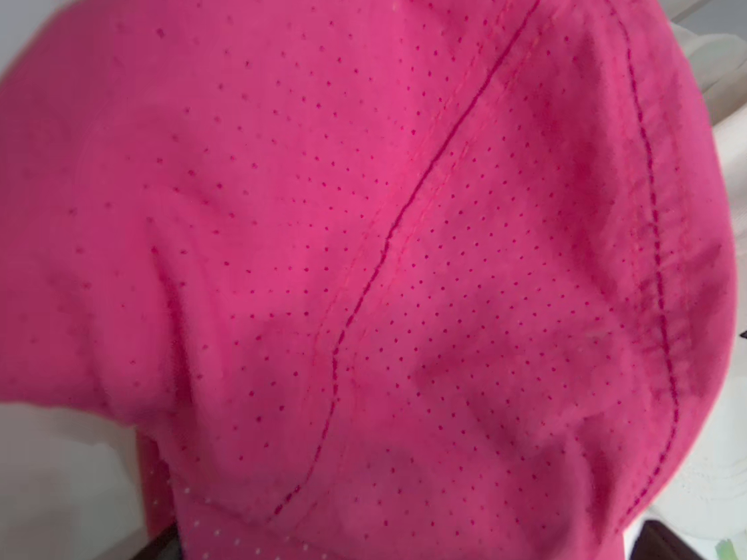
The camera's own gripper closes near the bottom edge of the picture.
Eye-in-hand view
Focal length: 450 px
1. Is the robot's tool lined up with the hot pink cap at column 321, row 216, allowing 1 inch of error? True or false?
false
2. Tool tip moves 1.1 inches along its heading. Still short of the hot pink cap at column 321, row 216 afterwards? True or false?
false
